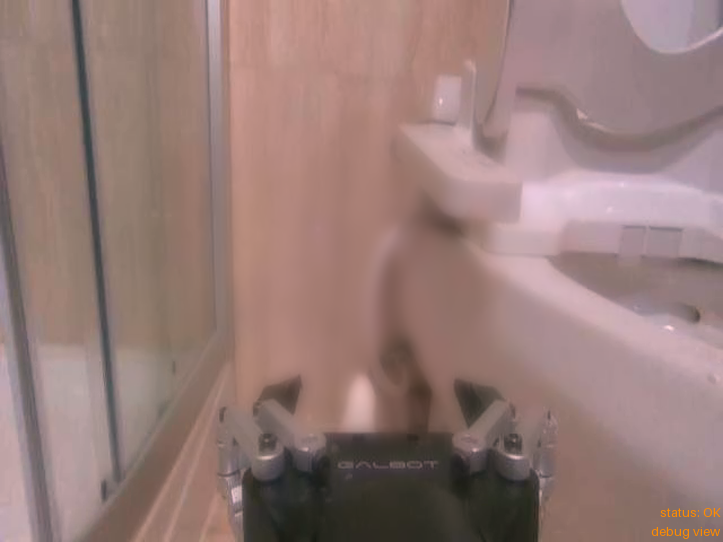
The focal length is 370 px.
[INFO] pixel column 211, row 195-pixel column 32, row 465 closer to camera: Pixel column 32, row 465.
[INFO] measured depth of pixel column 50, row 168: 313 mm.
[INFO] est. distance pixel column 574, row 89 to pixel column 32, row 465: 604 mm.
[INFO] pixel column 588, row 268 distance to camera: 450 mm.
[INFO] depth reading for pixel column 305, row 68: 689 mm.
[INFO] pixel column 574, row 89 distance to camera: 415 mm.
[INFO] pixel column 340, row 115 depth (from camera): 705 mm.
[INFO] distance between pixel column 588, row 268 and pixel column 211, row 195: 598 mm.
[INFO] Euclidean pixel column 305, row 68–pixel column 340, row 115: 91 mm.
